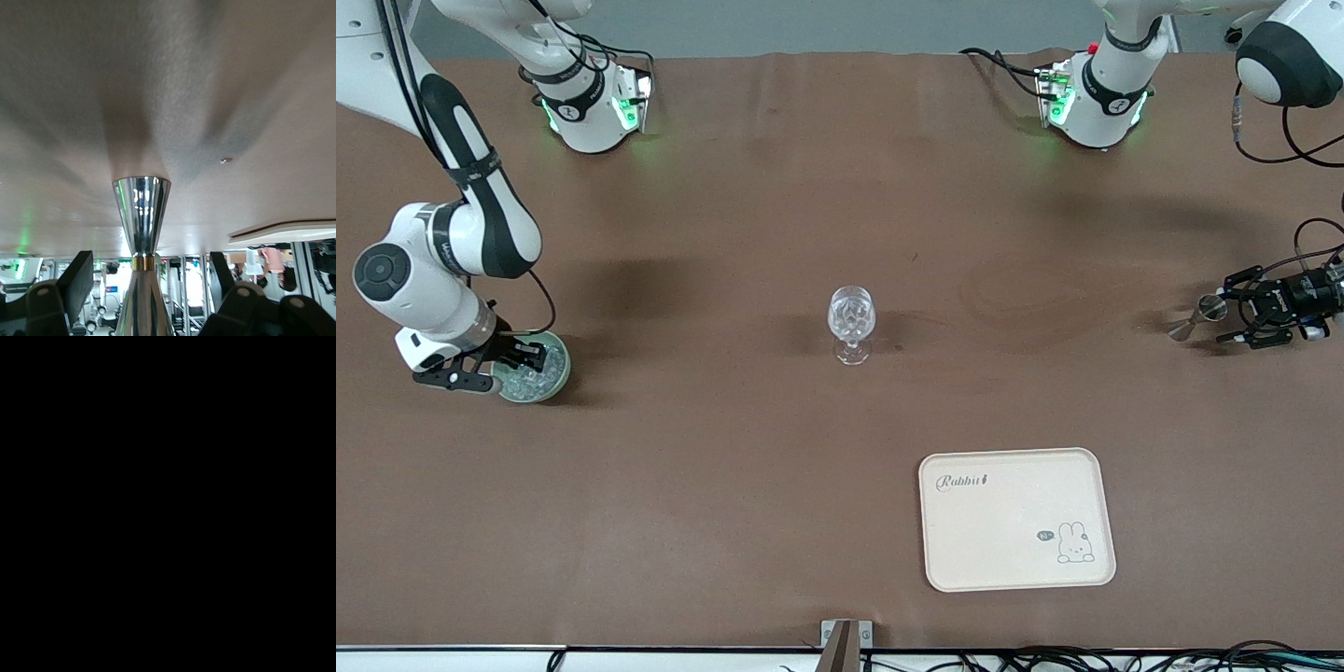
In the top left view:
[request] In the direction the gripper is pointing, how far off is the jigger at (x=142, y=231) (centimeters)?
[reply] 1.2 cm.
